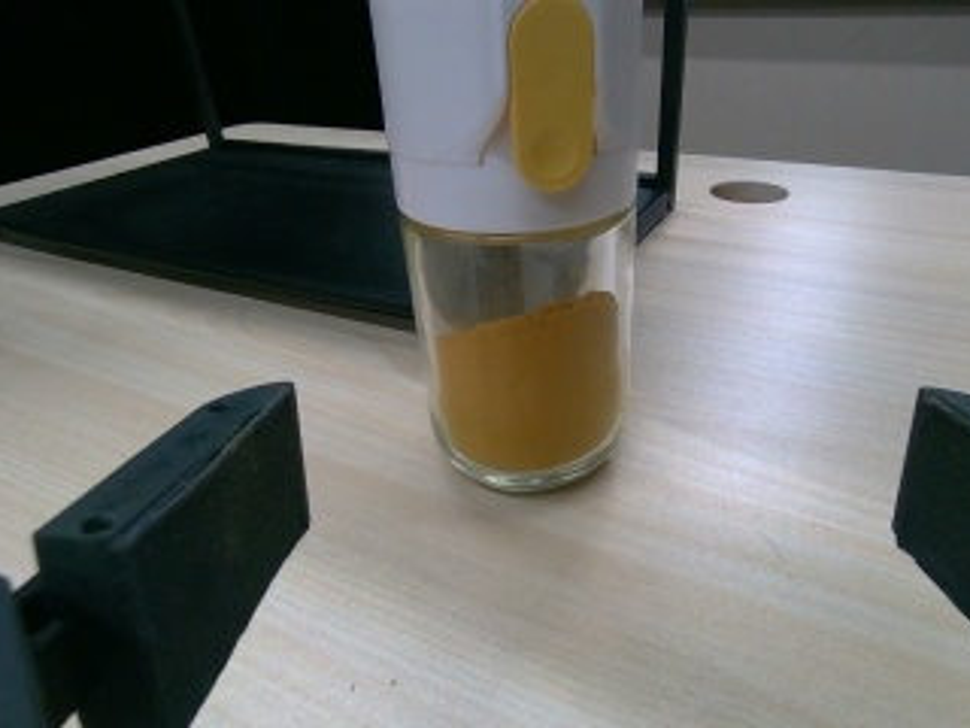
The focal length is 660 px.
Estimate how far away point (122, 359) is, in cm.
30.4
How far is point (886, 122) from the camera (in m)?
1.28
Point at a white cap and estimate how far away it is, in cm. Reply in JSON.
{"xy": [507, 71], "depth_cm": 15.0}
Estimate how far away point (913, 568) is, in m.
0.19
